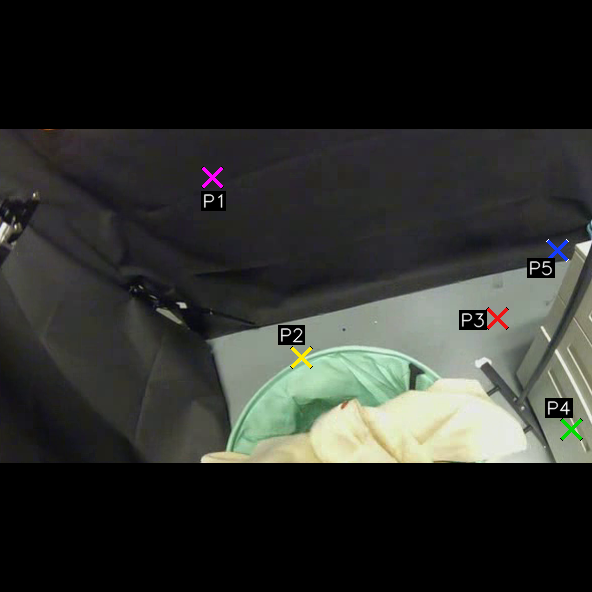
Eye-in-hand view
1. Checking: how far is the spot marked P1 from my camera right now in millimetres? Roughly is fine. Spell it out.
seven hundred fifty-seven millimetres
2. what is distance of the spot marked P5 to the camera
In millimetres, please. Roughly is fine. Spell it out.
eight hundred ninety-three millimetres
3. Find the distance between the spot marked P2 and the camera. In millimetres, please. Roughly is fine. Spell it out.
one thousand one hundred nine millimetres
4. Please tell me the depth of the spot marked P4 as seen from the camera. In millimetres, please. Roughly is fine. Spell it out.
four hundred twenty-eight millimetres
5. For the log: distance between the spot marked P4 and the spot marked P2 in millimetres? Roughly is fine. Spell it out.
eight hundred eighty-three millimetres
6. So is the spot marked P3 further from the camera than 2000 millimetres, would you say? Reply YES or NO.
NO
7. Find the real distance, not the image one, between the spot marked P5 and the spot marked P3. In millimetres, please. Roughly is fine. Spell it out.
four hundred twenty-five millimetres
